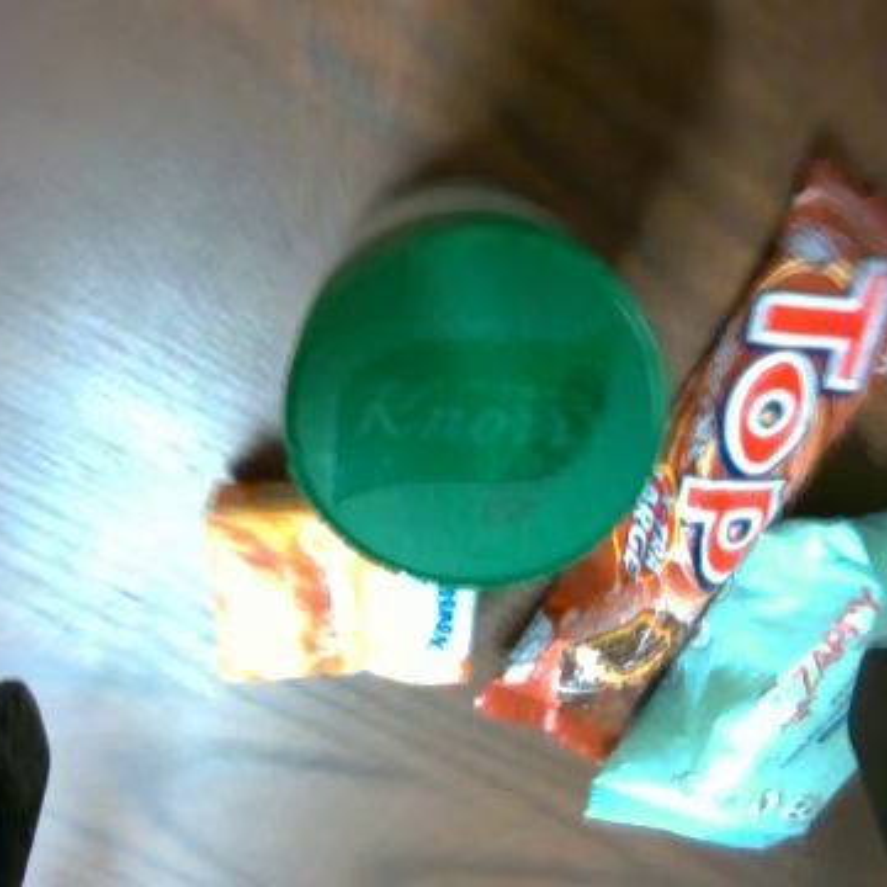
lateral and vertical gripper move to the packet located at [733, 762]: 86 millimetres right, 105 millimetres down.
the packet located at [733, 762] forward distance from tips along the gripper's pointing direction: 95 millimetres.
